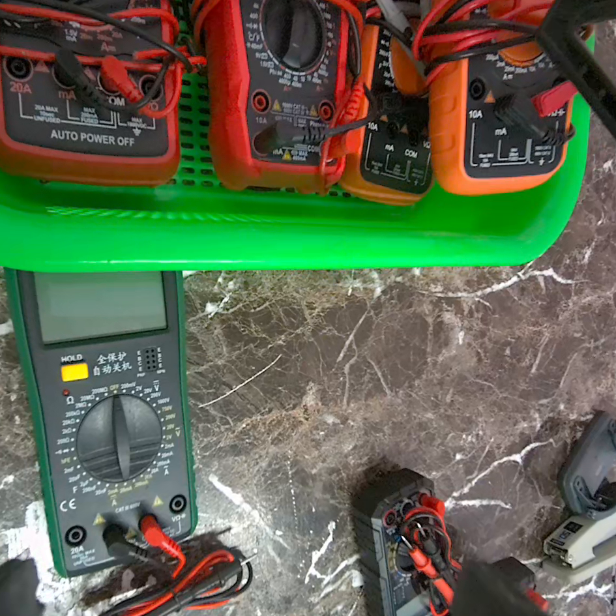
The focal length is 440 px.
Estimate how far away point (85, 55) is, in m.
0.193
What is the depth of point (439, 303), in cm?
36.6
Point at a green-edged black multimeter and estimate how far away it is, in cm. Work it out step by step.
Location: (97, 325)
Endpoints: (33, 424), (186, 401)
Span in pixels = √((186 - 33)² + (424 - 401)²) = 155 px
True span ≈ 7.7 cm
Distance = focal length × true span / span in pixels = 440 × 7.7 / 155 = 21.9 cm
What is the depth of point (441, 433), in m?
0.382
